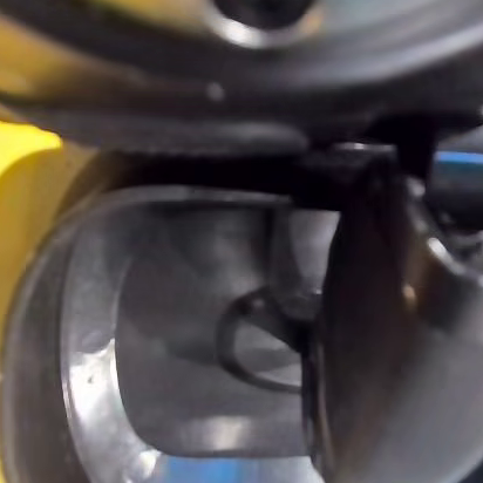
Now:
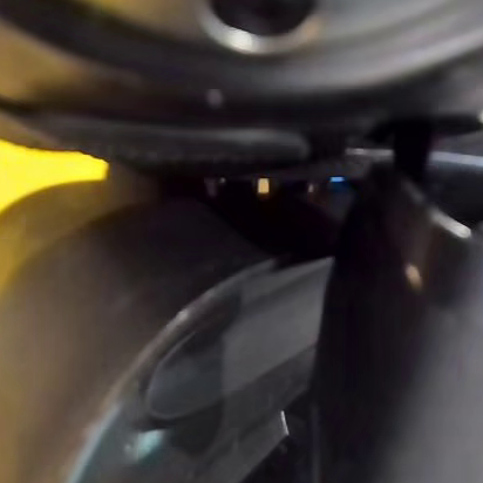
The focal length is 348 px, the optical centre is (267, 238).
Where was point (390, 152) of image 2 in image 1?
on the gripper
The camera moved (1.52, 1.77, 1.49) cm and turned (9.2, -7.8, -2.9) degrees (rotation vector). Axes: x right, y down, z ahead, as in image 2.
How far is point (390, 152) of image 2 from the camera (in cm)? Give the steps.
Match in image 1: it moves with the camera, so can't triangulate
Estimated depth ≈ 5.1 cm
